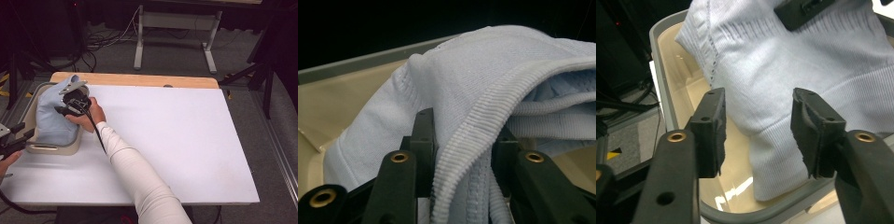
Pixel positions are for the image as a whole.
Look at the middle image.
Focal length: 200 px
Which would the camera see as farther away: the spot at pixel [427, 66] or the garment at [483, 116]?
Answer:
the spot at pixel [427, 66]
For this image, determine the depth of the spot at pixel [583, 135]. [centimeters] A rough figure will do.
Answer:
11 centimeters
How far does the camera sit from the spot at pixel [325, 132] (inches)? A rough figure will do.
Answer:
8 inches
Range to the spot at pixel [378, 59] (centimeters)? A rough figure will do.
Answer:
18 centimeters
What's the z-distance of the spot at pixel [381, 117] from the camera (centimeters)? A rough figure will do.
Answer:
12 centimeters
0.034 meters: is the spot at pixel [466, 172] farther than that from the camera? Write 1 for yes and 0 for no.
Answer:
1
